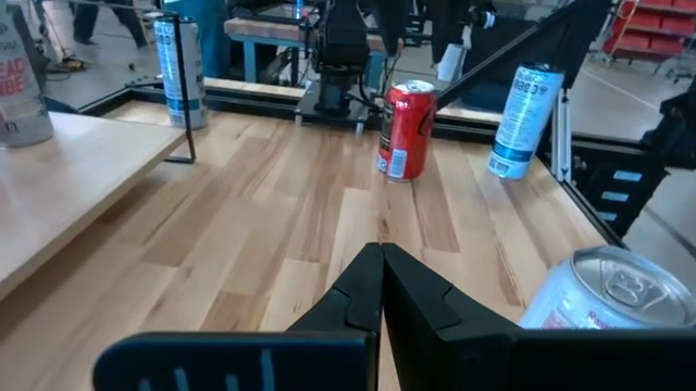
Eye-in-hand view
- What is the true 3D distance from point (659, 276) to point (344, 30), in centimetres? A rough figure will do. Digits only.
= 50
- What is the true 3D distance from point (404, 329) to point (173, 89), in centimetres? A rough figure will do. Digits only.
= 56
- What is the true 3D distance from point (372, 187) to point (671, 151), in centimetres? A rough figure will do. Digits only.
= 56
